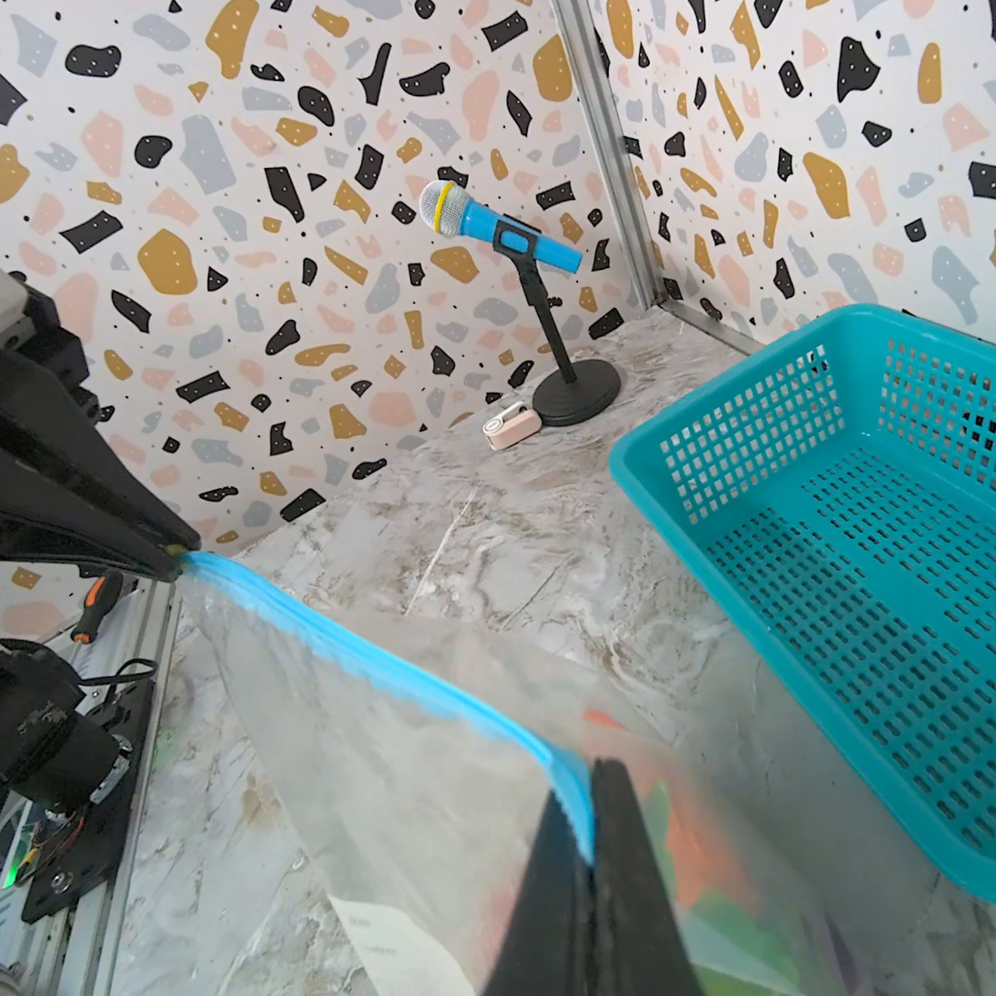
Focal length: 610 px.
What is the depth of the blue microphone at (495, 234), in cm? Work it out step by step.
Actual size: about 15.6 cm
Endpoints: (421, 193), (555, 267)
Apparent size = sqrt((555 - 421)^2 + (267 - 193)^2) = 153 px
Depth = focal length * actual size / apparent size = 610 * 15.6 / 153 = 62.2 cm
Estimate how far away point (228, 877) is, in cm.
44.0
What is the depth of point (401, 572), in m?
0.628
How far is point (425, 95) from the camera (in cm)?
72.4
